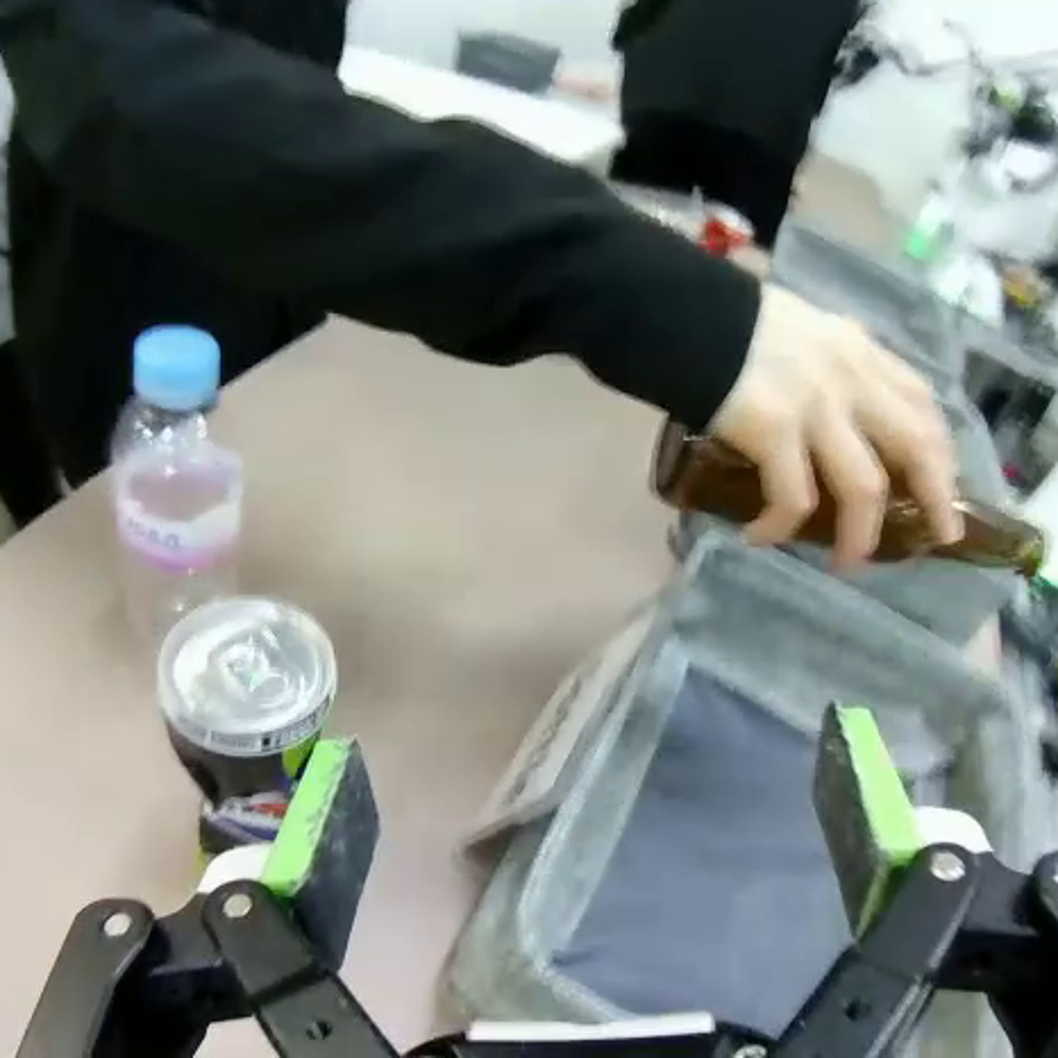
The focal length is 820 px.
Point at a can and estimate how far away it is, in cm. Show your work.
Pixel: (248, 661)
Opposite edges: (247, 598), (247, 800)
Apparent size = 800 − 598 = 202 px
True size ≈ 6.5 cm
Depth = focal length × true size ÷ apparent size = 820 × 6.5 ÷ 202 = 26.4 cm
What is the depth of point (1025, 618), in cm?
74.7
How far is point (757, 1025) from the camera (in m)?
0.288
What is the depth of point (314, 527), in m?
0.480
